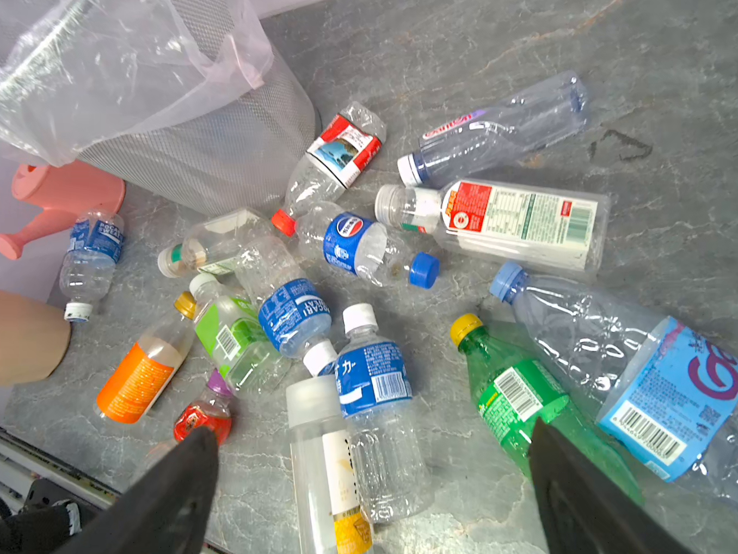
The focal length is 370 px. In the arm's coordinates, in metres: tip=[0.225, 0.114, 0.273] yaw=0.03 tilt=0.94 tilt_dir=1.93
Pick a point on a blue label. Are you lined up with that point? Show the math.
Blue label: pixel (666, 416)
Where the gripper would land if lowered vertically: (485, 417)
Error right in the image ≈ 0.112 m
Error up in the image ≈ 0.001 m
Image right, in the arm's axes = (cos(yaw), sin(yaw)) = (cos(0.03), sin(0.03)) = (1.000, 0.030)
Image up, in the arm's axes = (-sin(yaw), cos(yaw)) = (-0.030, 1.000)
Move = error right · image right + error up · image up = 0.112 · (1.000, 0.030) + 0.001 · (-0.030, 1.000) = (0.112, 0.004) m
Goal = tip + move = (0.225, 0.114) + (0.112, 0.004) = (0.337, 0.118) m
Length of the move = √(0.112² + 0.004²) = 0.112 m
Lined up (within 0.02 m)? 0.112 ≥ 0.02, so no
